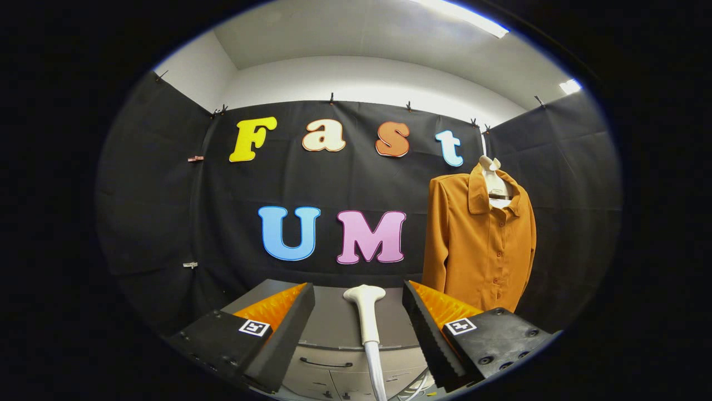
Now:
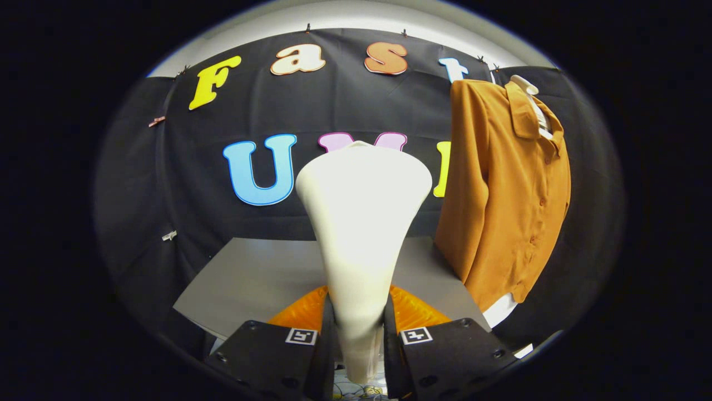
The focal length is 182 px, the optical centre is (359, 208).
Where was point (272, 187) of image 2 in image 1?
[297, 247]
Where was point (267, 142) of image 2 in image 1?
[296, 211]
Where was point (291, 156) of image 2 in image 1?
[315, 226]
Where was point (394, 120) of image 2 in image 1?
[396, 200]
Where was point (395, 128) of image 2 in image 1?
[396, 208]
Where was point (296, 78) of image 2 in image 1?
[322, 156]
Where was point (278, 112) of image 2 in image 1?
[307, 187]
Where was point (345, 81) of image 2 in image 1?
[360, 164]
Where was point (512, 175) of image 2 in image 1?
[467, 241]
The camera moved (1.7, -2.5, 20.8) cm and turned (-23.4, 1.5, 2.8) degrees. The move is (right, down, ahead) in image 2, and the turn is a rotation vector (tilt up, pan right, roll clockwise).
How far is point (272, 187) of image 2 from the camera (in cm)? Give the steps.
Same point in image 1: (297, 247)
Lens distortion: too large to triangulate
Depth by eye ≈ 72.1 cm
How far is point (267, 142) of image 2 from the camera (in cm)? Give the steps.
Same point in image 1: (296, 211)
Lens distortion: too large to triangulate
Depth by eye ≈ 64.3 cm
